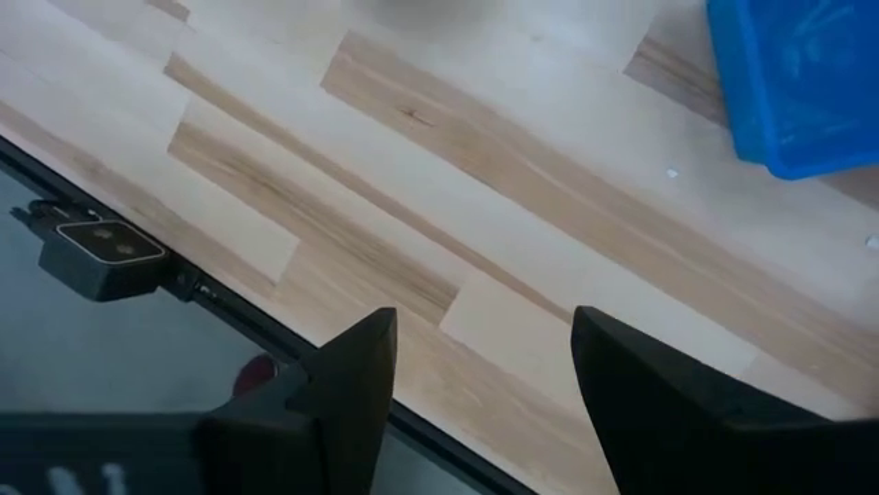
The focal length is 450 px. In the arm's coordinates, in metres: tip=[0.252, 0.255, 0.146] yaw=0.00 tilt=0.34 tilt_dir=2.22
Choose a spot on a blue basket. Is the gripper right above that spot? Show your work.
Blue basket: at (794, 46)
Spot straight below the gripper: (518, 257)
Error right in the image ≈ 0.139 m
Error up in the image ≈ 0.113 m
Image right, in the arm's axes = (cos(yaw), sin(yaw)) = (cos(0.00), sin(0.00)) = (1.000, 0.000)
Image up, in the arm's axes = (-sin(yaw), cos(yaw)) = (0.000, 1.000)
Move = error right · image right + error up · image up = 0.139 · (1.000, 0.000) + 0.113 · (0.000, 1.000) = (0.139, 0.113) m
Goal = tip + move = (0.252, 0.255) + (0.139, 0.113) = (0.391, 0.368) m
Length of the move = √(0.139² + 0.113²) = 0.179 m
Lined up (within 0.02 m)? 0.179 ≥ 0.02, so no
